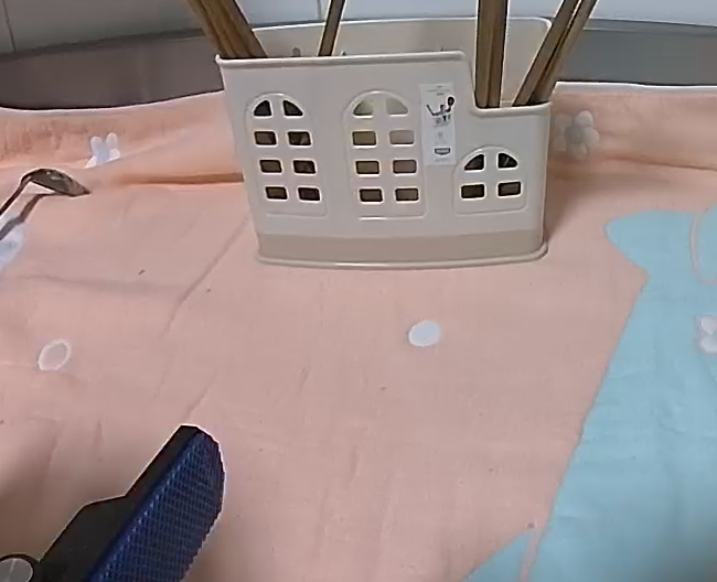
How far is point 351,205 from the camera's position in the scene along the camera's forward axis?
0.414 metres

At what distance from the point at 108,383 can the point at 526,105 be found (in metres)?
0.288

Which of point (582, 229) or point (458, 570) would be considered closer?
point (458, 570)

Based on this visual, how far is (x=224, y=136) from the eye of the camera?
1.744ft

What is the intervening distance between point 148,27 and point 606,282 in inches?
17.07

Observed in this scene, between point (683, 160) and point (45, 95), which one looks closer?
point (683, 160)

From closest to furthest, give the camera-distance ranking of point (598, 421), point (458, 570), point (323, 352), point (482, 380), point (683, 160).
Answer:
point (458, 570) → point (598, 421) → point (482, 380) → point (323, 352) → point (683, 160)

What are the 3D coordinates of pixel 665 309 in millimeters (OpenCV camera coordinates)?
(180, 13, 372)

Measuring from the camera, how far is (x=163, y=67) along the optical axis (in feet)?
1.765

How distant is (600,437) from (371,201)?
0.194m

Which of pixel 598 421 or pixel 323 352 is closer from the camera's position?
pixel 598 421

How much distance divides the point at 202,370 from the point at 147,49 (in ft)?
0.994

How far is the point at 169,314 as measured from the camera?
421 mm

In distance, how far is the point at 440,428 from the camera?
0.328 meters

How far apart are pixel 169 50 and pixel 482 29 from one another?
1.040 feet

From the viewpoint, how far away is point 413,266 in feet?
1.417

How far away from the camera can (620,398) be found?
0.325m

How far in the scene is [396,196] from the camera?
405 millimetres

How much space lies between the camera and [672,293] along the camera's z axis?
380 mm

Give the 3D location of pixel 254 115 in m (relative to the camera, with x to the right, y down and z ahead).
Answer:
(-0.063, -0.101, 0.388)

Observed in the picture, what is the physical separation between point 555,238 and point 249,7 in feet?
1.007

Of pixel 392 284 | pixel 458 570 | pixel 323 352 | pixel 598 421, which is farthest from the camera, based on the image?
pixel 392 284

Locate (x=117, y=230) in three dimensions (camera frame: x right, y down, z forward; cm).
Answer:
(-18.9, -4.3, 50.4)
